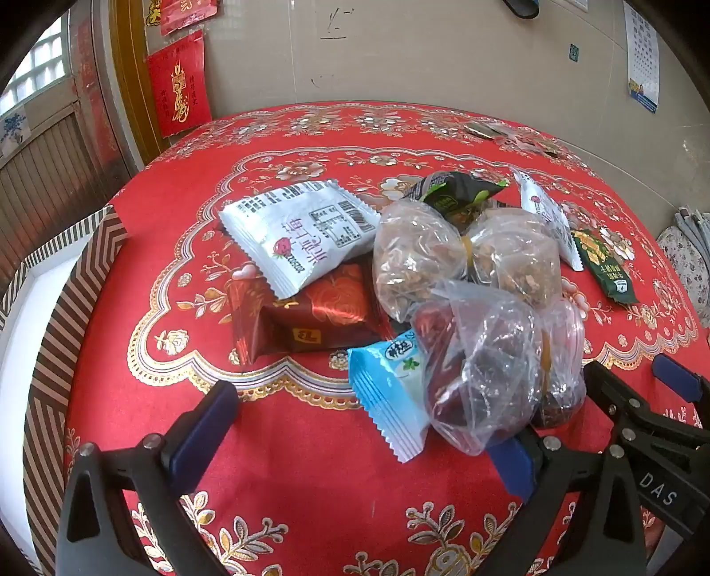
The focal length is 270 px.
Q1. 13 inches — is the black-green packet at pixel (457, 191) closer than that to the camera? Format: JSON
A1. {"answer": true}

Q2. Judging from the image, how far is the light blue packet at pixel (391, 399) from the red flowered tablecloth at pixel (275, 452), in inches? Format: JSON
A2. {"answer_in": 2.1}

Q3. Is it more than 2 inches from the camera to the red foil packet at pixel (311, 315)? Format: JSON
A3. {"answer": true}

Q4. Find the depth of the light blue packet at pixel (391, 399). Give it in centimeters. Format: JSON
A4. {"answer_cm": 9.6}

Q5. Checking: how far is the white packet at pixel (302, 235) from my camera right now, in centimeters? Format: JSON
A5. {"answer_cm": 11.6}

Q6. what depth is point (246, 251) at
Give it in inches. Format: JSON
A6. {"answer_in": 4.2}

